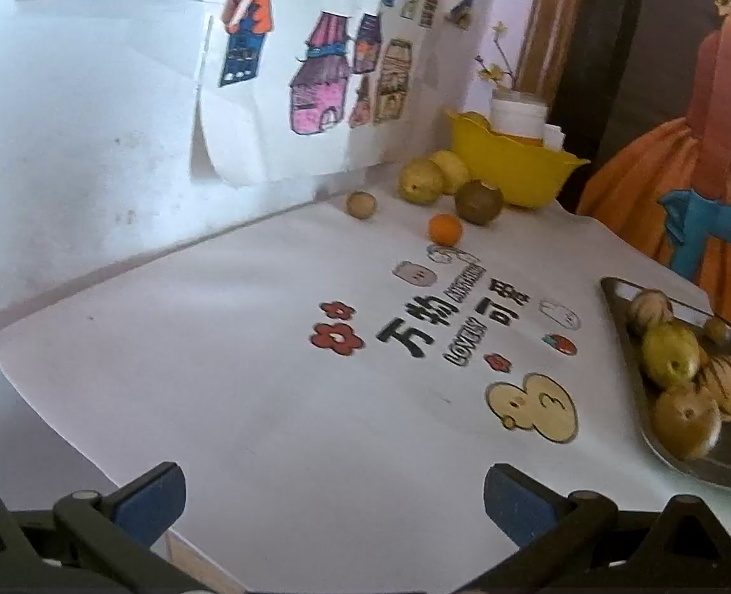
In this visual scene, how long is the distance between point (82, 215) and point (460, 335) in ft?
0.827

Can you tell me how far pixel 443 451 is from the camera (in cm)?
21.5

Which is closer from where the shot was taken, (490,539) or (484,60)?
(490,539)

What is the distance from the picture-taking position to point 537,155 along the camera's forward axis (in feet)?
1.841

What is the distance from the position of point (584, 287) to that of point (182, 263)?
15.33 inches

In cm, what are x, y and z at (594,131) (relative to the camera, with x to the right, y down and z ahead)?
(47.3, -35.4, 84.9)

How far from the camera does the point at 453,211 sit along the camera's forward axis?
554 millimetres

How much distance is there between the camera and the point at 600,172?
2.877 ft

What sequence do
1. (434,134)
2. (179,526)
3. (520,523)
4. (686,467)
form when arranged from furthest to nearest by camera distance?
(434,134)
(686,467)
(179,526)
(520,523)

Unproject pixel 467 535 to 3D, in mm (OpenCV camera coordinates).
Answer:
(44, 98, 175)

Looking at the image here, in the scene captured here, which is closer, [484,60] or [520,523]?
[520,523]

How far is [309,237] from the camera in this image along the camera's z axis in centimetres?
38.4

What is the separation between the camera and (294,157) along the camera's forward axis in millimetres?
380

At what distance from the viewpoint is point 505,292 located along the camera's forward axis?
392 millimetres

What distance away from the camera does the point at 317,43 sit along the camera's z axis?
0.346 meters

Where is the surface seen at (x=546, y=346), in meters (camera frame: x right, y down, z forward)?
(0.135, 0.034, 0.329)

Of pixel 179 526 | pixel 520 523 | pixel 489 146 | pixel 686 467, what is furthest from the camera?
pixel 489 146

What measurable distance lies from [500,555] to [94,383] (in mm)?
199

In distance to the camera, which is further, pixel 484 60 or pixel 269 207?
pixel 484 60

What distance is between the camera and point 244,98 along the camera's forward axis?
30.9cm

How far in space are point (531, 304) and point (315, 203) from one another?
22.5cm

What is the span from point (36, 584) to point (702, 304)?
29.19 inches

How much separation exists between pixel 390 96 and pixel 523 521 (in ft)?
1.561
